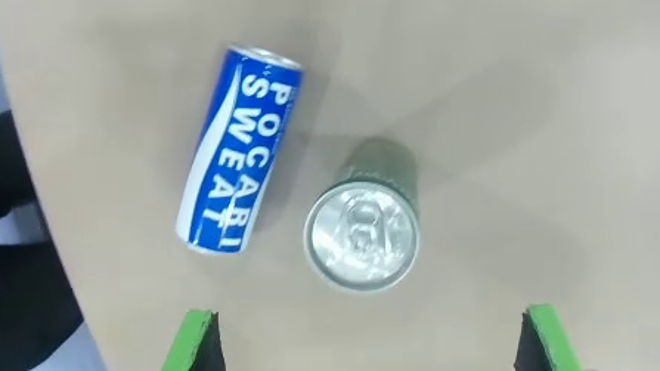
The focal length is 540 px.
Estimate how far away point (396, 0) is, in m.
0.341
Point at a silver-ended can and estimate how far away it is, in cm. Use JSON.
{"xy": [363, 231], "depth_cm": 23.8}
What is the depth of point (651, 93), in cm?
32.4
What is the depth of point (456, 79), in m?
0.344
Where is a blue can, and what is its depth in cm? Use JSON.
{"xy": [259, 83], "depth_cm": 31.4}
